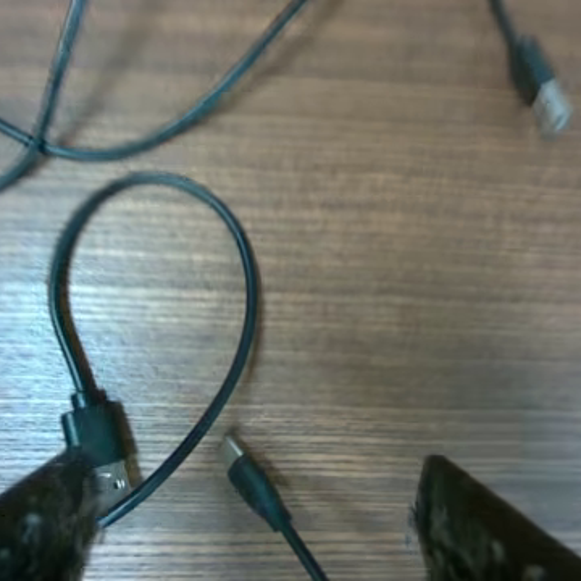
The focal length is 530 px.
Q1. Putting the small connector at (92, 426) into the spot the small plug at (533, 78) currently occupies means moving it which way in the image, right or left?
[A] left [B] right
A1. [B] right

Q2. If the small plug at (533, 78) were slid straight toward the small connector at (92, 426), would it move right or left across the image?
[A] right [B] left
A2. [B] left

